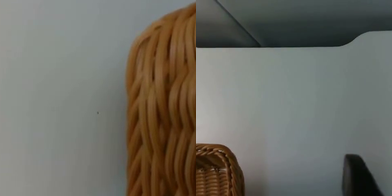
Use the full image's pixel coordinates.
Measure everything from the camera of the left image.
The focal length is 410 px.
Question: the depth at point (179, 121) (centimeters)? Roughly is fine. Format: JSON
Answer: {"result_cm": 14}

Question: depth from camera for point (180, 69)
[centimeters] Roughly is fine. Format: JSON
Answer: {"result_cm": 14}

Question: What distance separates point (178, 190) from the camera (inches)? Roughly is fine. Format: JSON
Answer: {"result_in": 5}

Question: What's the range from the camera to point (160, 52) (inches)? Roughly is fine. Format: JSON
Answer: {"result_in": 6}

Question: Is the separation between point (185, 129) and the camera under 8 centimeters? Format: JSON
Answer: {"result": false}

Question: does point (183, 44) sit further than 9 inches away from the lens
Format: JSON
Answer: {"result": false}

